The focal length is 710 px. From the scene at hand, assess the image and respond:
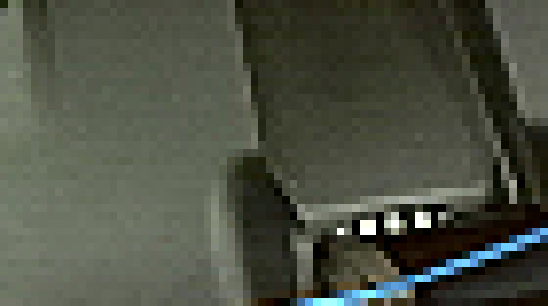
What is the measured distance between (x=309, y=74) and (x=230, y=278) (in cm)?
15.4

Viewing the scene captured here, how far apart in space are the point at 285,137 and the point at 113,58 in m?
0.13

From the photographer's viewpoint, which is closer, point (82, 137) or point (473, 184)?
point (82, 137)

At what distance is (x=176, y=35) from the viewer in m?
0.45

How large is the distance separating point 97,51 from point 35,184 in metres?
0.09

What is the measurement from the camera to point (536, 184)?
1.703 feet

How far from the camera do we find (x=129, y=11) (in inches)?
17.35

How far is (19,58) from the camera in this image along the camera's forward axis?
16.36 inches

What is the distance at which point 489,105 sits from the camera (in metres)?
0.53

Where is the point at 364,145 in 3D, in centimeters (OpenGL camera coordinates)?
(6.0, 0.6, -49.8)

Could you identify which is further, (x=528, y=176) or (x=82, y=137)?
(x=528, y=176)

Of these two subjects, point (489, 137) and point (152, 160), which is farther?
point (489, 137)

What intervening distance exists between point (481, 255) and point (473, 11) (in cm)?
22.4

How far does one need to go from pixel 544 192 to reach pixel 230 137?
0.23 metres

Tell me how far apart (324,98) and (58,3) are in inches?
7.49

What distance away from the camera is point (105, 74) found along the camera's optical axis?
42.8cm

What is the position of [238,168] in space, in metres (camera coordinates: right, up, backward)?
(-0.022, -0.009, -0.439)

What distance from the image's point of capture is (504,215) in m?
0.45

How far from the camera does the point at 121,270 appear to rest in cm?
40.6

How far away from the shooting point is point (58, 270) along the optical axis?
0.40 meters

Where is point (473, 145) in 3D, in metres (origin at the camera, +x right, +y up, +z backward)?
(0.138, 0.007, -0.526)
